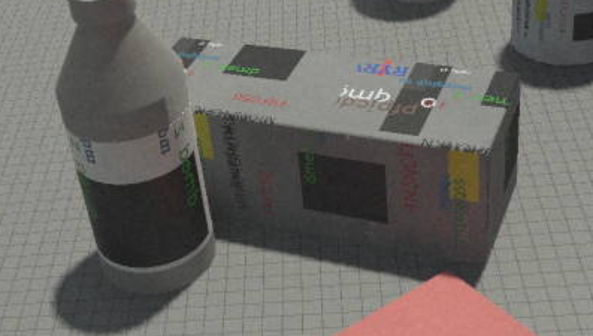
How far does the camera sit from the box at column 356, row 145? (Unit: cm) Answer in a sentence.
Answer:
From where the picture was taken, the box at column 356, row 145 is about 50.7 centimetres away.
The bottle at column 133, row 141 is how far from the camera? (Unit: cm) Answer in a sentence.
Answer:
The distance between the lens and the bottle at column 133, row 141 is 47.1 centimetres.
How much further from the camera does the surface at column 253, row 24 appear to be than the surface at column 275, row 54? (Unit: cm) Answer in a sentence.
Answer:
Measured from the camera, the surface at column 253, row 24 sits behind the surface at column 275, row 54 by 17.4 centimetres.
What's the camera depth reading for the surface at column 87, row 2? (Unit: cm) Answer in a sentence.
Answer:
The surface at column 87, row 2 lies at roughly 44.6 centimetres from the camera.
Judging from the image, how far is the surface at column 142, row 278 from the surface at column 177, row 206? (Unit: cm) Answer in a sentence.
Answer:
The actual distance between the surface at column 142, row 278 and the surface at column 177, row 206 is close to 4.6 centimetres.
